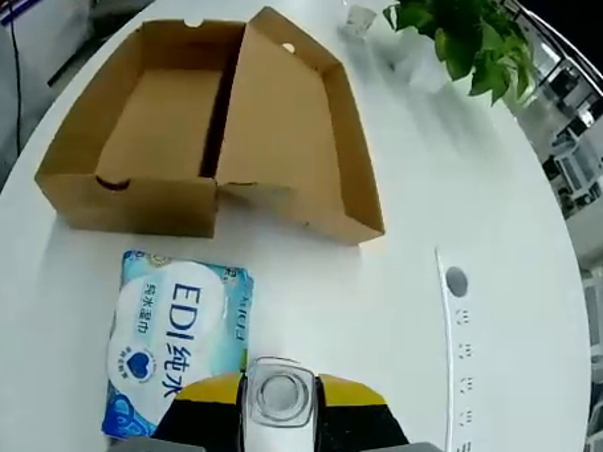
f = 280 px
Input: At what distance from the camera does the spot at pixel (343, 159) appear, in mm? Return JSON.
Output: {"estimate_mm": 322}
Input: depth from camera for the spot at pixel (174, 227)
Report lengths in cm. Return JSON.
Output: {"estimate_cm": 22.5}
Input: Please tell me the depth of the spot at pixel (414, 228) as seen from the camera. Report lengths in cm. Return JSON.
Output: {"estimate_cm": 32.9}
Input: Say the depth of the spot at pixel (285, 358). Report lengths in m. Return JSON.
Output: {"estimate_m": 0.221}
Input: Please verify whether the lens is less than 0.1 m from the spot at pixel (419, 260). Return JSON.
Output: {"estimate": false}
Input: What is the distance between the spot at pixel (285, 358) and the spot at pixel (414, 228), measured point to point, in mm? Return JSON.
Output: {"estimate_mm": 218}
